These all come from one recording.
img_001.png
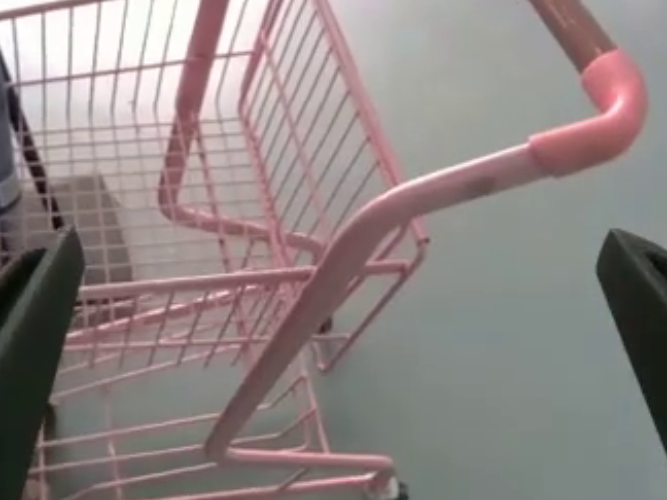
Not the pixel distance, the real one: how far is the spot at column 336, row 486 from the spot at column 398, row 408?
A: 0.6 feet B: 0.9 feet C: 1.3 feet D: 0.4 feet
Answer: B
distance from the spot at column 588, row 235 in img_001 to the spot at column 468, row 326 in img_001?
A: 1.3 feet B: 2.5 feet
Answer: A
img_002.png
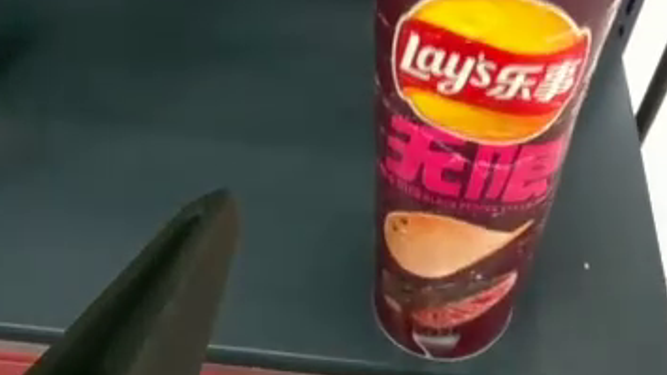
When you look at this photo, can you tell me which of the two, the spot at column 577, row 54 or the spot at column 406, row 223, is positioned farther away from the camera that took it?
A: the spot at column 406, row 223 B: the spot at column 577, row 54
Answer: A
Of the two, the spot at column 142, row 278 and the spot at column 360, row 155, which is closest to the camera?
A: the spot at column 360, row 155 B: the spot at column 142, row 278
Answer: B
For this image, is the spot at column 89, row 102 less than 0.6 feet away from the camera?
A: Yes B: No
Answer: B
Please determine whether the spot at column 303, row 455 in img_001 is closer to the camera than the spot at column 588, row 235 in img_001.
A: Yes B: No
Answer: A
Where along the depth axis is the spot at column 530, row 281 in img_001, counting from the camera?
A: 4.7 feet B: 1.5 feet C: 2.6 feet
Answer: A
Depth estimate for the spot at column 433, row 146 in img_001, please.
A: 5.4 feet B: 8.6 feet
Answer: A
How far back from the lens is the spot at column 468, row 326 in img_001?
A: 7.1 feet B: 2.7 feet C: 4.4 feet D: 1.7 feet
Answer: C
